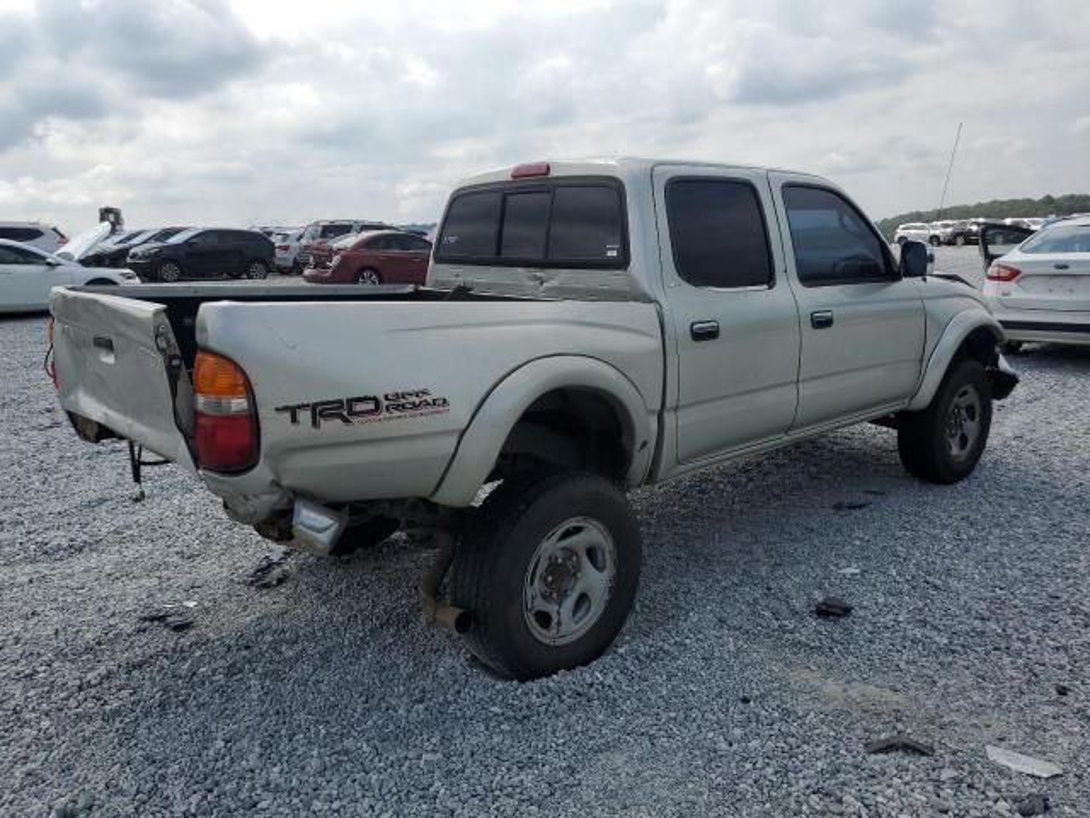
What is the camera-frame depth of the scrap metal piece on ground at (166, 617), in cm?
389.5
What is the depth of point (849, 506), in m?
5.32
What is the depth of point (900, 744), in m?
2.86
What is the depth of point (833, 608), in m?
3.88
